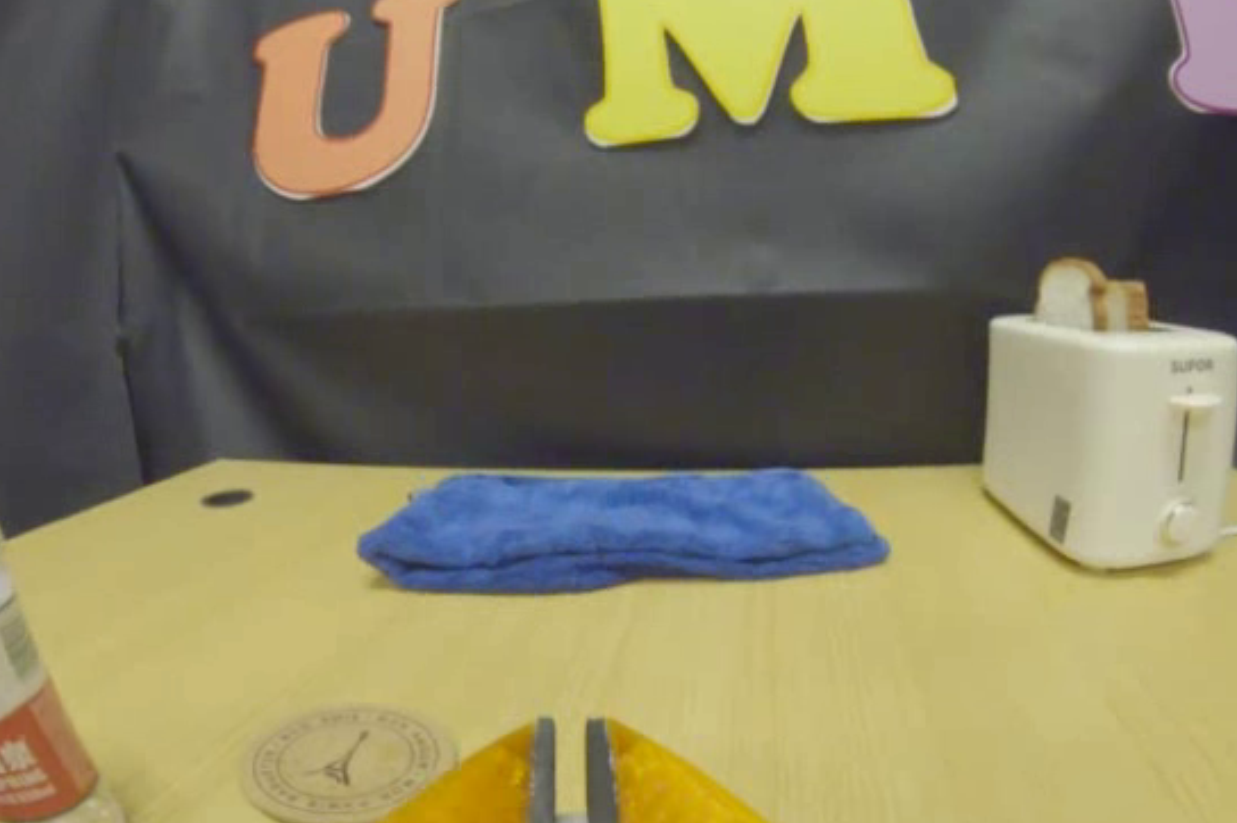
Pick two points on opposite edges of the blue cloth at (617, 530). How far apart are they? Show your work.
True span ~ 35.9 cm
Edges: (364, 536), (869, 525)
Apparent span = sqrt((869 - 364)**2 + (536 - 525)**2) = 505 px
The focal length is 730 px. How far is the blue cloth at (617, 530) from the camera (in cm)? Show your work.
Distance from the camera = focal length * true span / apparent span = 730 * 35.9 / 505 = 51.9 cm
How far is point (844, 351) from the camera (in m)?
0.633
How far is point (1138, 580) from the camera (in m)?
0.349
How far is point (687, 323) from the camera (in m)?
0.676
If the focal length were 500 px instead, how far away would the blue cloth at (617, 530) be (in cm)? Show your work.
Distance from the camera = focal length * true span / apparent span = 500 * 35.9 / 505 = 35.5 cm
